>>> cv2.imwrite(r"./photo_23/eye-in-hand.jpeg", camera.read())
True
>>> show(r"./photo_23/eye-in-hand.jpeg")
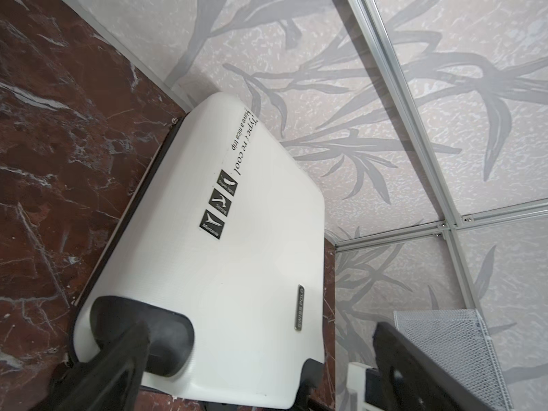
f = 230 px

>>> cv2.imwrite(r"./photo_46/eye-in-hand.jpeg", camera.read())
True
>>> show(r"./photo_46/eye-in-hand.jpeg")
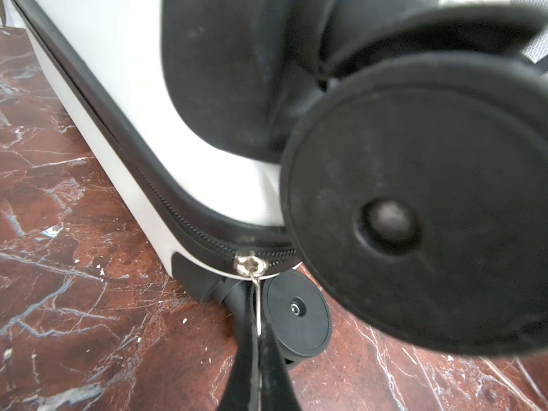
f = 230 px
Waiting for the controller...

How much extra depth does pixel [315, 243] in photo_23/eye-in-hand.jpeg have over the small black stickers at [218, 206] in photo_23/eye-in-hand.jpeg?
14.1 centimeters
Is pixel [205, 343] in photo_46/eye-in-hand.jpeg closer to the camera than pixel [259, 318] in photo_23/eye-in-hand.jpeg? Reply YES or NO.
YES
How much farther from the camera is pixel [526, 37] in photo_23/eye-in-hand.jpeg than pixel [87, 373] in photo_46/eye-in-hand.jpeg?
26.3 centimeters
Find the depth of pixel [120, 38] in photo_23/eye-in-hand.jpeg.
45.6 centimeters
